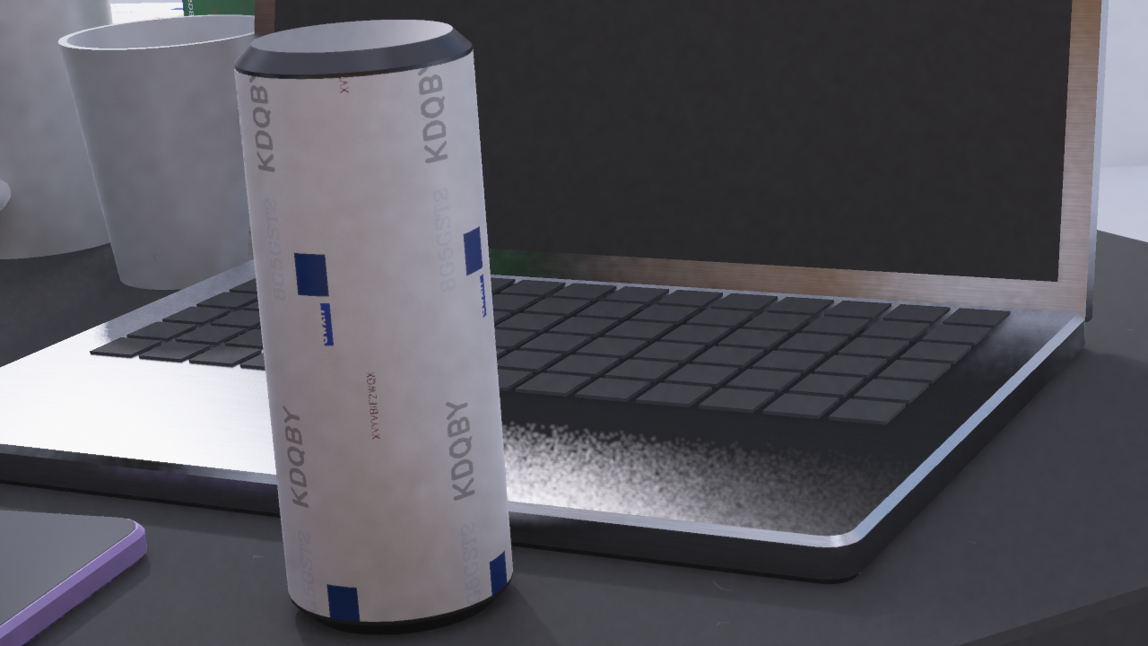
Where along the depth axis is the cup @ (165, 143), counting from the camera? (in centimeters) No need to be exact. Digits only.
85

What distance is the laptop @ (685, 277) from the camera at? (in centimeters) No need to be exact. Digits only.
78

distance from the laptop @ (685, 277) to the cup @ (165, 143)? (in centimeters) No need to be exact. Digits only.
20

